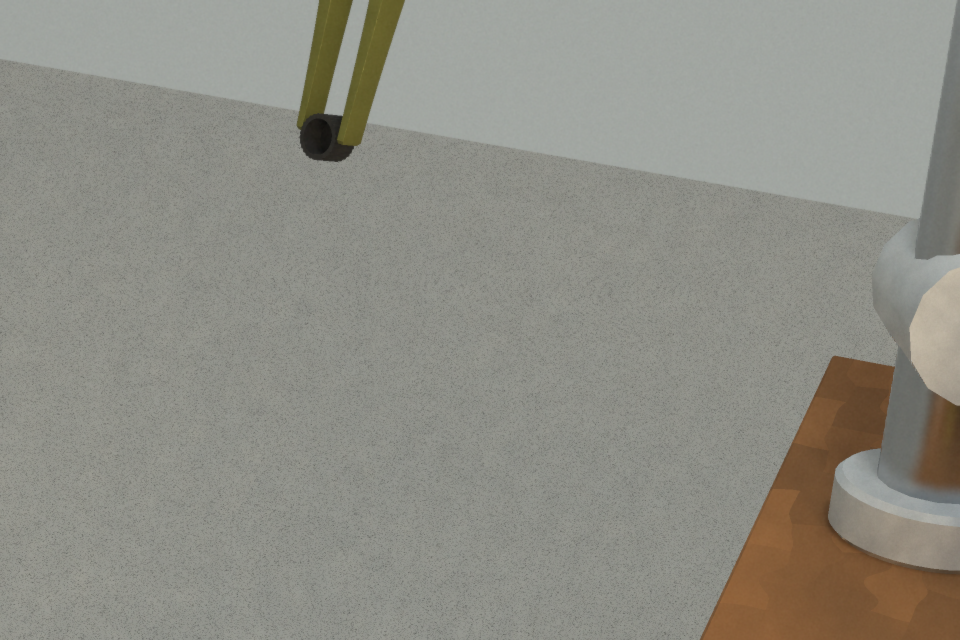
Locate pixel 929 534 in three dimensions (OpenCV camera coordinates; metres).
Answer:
(0.255, 0.122, 1.502)

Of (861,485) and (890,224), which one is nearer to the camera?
(861,485)

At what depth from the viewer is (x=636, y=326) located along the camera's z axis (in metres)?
4.66

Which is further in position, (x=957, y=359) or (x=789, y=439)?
(x=789, y=439)

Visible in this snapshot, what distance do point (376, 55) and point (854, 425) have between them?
476mm

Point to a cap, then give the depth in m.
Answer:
[323, 138], 1.467 m

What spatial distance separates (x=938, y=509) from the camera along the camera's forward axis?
151.1 cm

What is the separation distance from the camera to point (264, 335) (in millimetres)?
4392

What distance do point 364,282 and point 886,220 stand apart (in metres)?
1.34

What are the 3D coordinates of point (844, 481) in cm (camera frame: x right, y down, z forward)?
(21.2, 9.4, 154.2)

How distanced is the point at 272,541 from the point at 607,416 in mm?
799

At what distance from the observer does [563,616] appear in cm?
345.5

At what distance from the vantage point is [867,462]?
1571mm

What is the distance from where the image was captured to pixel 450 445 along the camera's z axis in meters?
4.00

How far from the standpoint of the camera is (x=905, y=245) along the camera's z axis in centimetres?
153.0

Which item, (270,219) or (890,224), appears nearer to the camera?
(270,219)

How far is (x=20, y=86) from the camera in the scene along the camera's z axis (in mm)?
5801

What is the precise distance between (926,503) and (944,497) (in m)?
0.01
